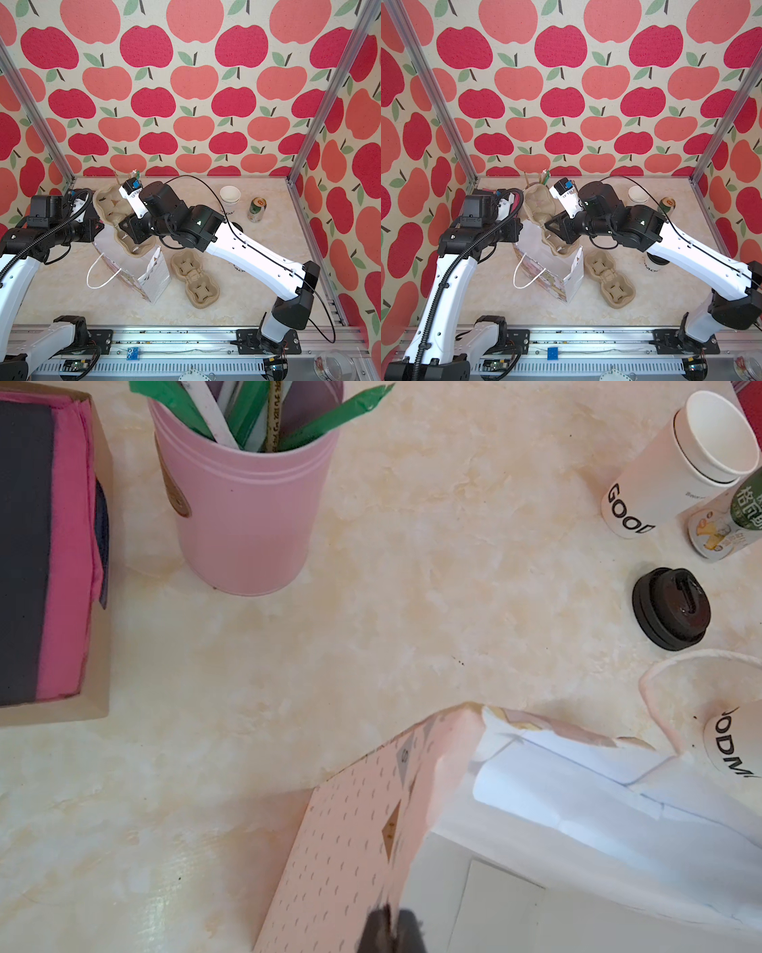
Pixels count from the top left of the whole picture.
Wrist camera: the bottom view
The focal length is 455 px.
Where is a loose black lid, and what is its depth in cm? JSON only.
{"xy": [670, 608], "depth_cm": 48.5}
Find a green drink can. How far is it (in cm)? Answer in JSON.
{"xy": [755, 506], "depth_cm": 49.5}
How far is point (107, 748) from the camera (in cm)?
31.5
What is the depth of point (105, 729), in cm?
31.8
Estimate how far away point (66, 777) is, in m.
0.303
